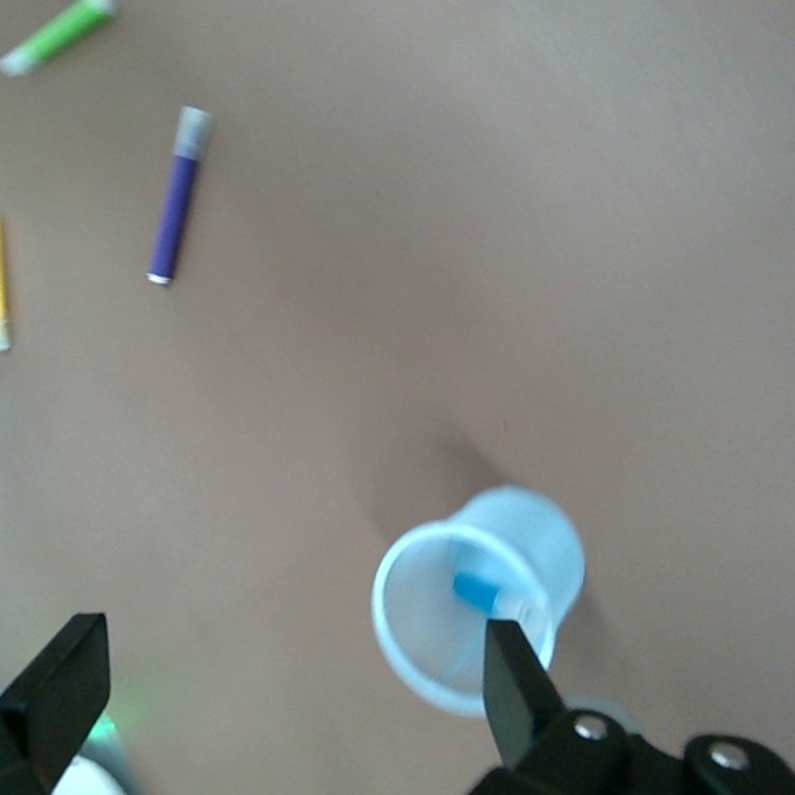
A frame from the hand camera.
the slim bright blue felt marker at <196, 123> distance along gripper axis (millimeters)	336
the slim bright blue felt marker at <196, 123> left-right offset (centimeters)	left: 9.6
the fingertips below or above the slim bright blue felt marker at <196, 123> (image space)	below
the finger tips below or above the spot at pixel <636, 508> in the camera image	below
